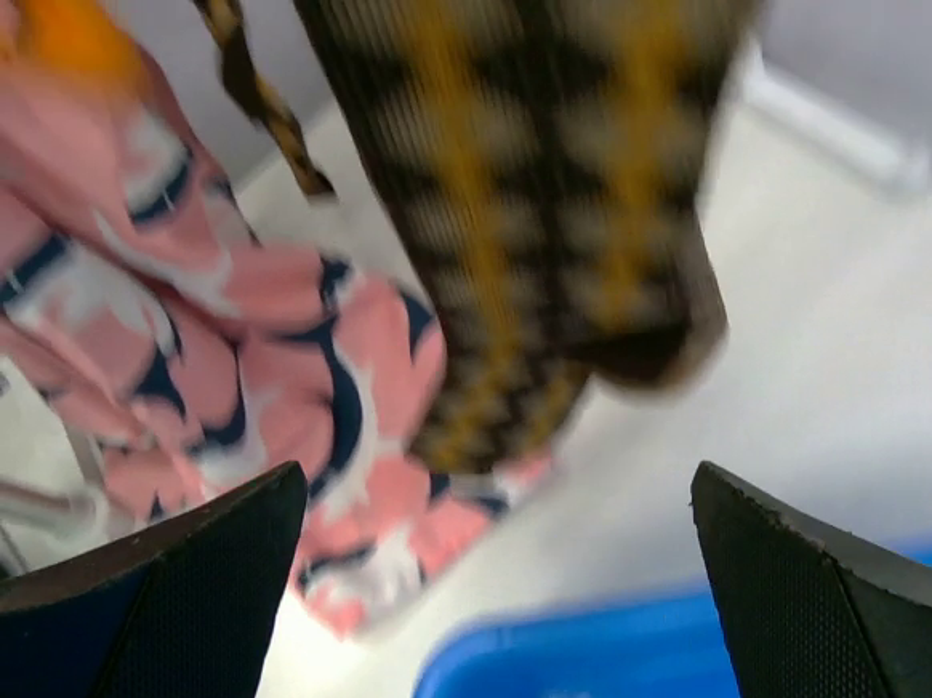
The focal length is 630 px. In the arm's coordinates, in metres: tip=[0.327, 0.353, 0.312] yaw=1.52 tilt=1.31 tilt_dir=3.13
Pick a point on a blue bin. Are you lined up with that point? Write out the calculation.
Blue bin: at (639, 687)
Going straight down, the gripper lands at: (568, 607)
Offset right in the picture ~ 0.042 m
Offset up in the picture ~ -0.048 m
Picture right, in the arm's axes = (cos(yaw), sin(yaw)) = (cos(1.52), sin(1.52)) = (0.051, 0.999)
Picture up, in the arm's axes = (-sin(yaw), cos(yaw)) = (-0.999, 0.051)
Move = offset right * picture right + offset up * picture up = 0.042 * (0.051, 0.999) + (-0.048) * (-0.999, 0.051) = (0.050, 0.040) m
New position = tip + move = (0.327, 0.353) + (0.050, 0.040) = (0.377, 0.393) m
Length of the move = sqrt(0.050**2 + 0.040**2) = 0.064 m
Lined up (within 0.02 m)? 0.064 >= 0.02, so no
